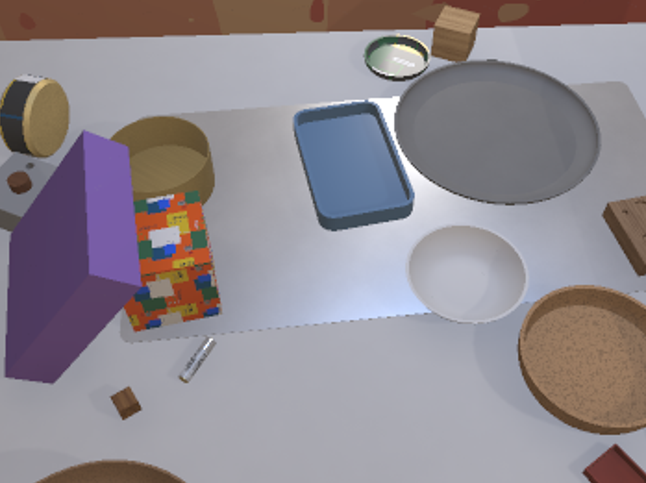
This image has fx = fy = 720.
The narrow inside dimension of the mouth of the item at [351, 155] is 92 millimeters.
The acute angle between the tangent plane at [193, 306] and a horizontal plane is 90 deg.
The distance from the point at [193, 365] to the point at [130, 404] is 61 millimeters.
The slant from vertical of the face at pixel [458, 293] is 90 deg.
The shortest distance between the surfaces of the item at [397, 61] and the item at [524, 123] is 12 millimeters.
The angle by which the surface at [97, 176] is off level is 41 deg.
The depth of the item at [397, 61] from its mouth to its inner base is 11 millimeters.
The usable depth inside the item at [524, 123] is 14 millimeters.
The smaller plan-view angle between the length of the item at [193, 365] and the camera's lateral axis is 62 deg.
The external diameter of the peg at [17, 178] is 21 millimeters.
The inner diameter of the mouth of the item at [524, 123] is 223 millimeters.
